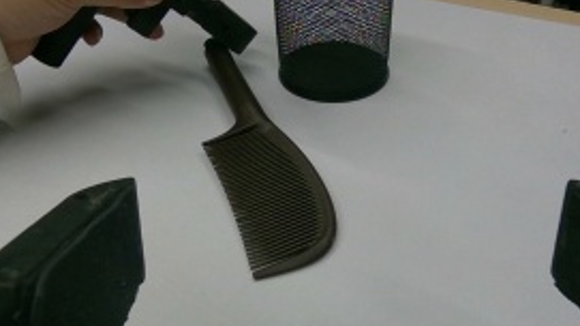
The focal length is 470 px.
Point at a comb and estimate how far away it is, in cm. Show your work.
Pixel: (277, 191)
Edge pixels: (214, 169), (290, 140)
Apparent size = sqrt((290 - 214)^2 + (169 - 140)^2) = 81 px
Real size: about 4.7 cm
Depth = focal length * real size / apparent size = 470 * 4.7 / 81 = 27.3 cm
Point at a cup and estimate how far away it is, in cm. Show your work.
Pixel: (347, 1)
Edge pixels: (275, 10), (390, 10)
Apparent size = 390 - 275 = 115 px
Real size: about 7.5 cm
Depth = focal length * real size / apparent size = 470 * 7.5 / 115 = 30.7 cm
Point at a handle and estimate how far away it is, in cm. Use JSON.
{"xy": [238, 93], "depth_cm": 31.2}
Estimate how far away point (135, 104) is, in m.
0.332
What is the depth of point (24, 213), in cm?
25.3
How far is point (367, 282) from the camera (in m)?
0.212
